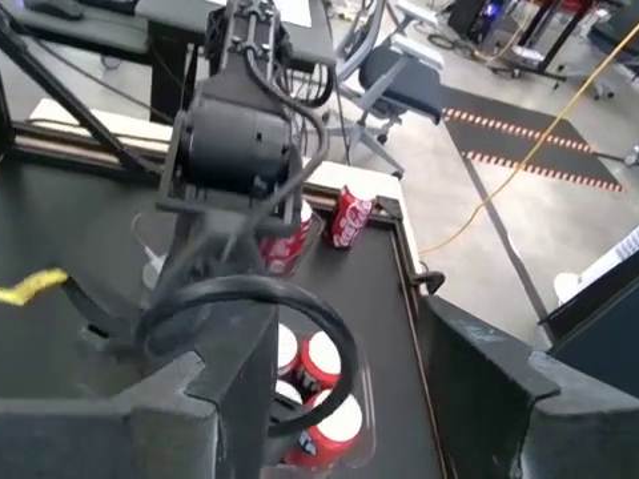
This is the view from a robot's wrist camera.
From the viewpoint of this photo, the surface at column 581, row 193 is 3.14 m away.
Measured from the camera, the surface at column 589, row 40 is 4.58 m away.
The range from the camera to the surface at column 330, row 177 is 0.95 m.
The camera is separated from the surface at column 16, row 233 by 0.62 m.
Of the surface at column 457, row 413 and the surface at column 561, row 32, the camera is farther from the surface at column 561, row 32.
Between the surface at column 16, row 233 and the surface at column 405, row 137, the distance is 2.61 m.
